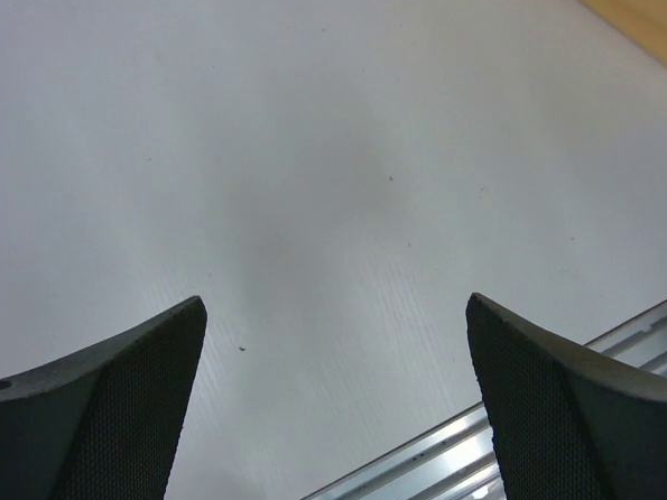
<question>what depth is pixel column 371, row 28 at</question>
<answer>376 mm</answer>
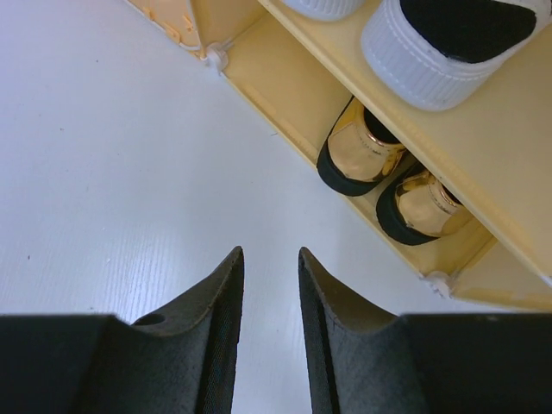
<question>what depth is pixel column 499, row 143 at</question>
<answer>203 mm</answer>
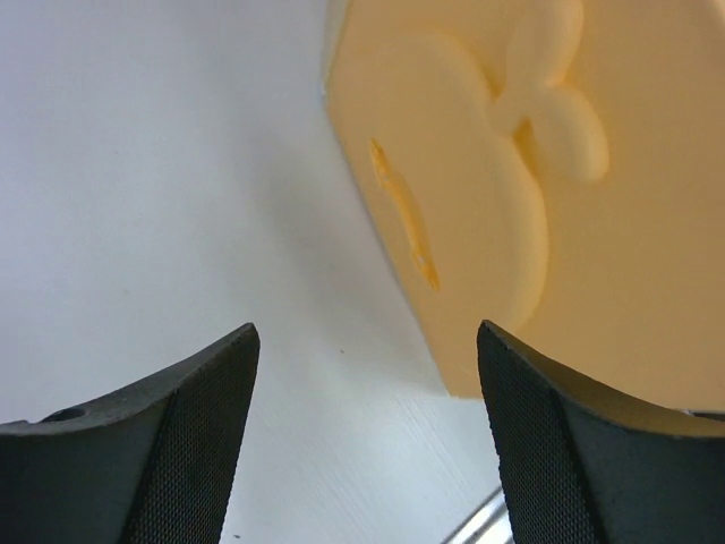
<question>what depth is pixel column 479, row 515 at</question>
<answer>444 mm</answer>
